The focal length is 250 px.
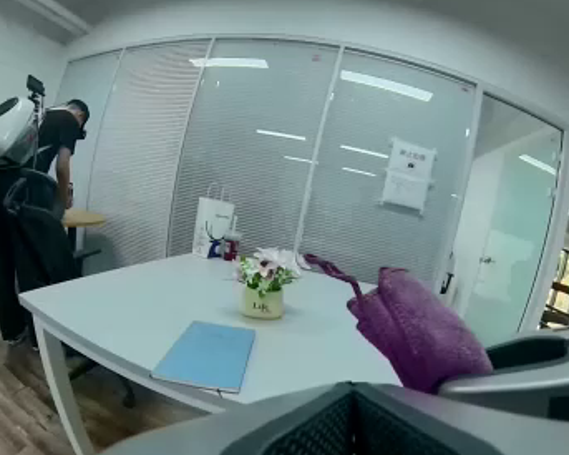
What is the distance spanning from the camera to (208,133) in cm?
207.3

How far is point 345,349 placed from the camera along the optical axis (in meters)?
0.526

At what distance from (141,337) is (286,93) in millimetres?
1891

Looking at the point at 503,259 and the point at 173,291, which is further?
the point at 503,259

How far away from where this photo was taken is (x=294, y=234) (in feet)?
6.058

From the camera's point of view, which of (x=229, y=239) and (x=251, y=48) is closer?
(x=229, y=239)

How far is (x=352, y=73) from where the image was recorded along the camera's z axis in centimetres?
172.4

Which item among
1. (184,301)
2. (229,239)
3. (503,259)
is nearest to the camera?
(184,301)

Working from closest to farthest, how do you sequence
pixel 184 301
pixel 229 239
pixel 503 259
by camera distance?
pixel 184 301 < pixel 229 239 < pixel 503 259

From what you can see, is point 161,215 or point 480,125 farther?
point 161,215

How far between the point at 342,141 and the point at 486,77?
4.192 ft

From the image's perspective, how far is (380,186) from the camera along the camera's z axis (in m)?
1.667

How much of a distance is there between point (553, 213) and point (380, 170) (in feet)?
4.804

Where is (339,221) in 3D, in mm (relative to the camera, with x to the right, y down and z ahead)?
(382, -45, 1750)

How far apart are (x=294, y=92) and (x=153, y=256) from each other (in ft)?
5.961

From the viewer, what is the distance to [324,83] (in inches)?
70.27

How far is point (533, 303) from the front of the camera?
1255 millimetres

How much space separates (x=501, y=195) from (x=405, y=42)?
1.426 m

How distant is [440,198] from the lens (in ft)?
5.067

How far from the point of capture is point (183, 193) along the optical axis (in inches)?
84.25

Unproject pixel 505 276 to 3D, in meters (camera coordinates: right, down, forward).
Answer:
(1.706, 0.355, 1.445)

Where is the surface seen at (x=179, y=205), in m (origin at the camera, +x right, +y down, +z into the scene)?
(-0.880, -0.195, 2.149)

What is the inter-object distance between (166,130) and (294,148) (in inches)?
48.08
